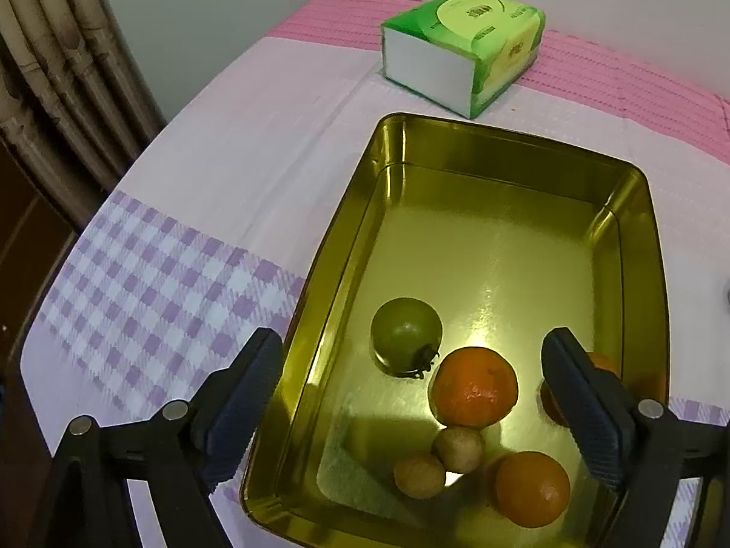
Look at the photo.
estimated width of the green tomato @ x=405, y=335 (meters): 0.034
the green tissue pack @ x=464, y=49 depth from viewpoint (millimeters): 251
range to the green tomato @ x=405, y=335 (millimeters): 167
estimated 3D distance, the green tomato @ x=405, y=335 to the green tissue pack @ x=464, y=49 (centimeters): 20.4
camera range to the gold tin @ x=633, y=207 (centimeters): 21.3
